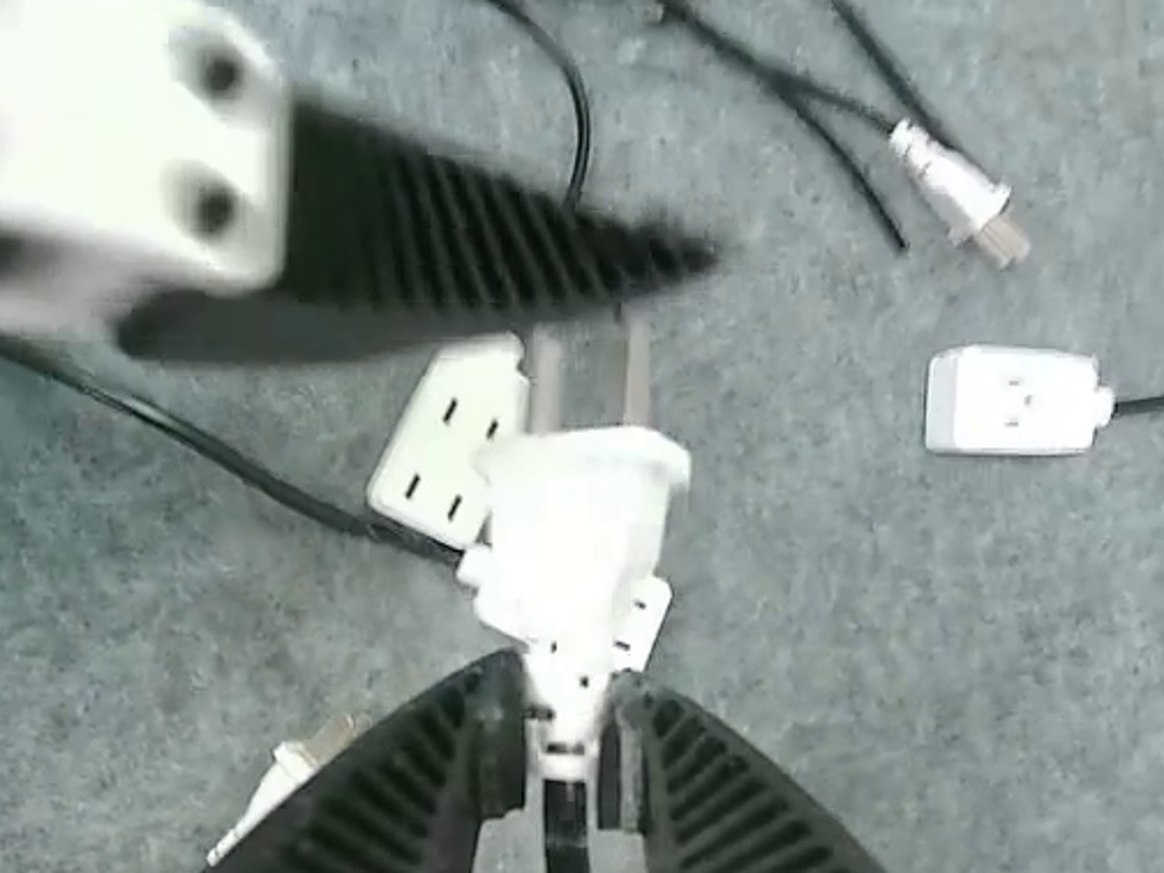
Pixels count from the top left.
How wide must the gripper open to fit around the white plug at (994, 398) in centimetres? Return JSON.

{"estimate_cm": 3.1}

Give the true size of the white plug at (994, 398) along its longest axis. Report lengths in centimetres. Return JSON.

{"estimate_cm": 5.7}

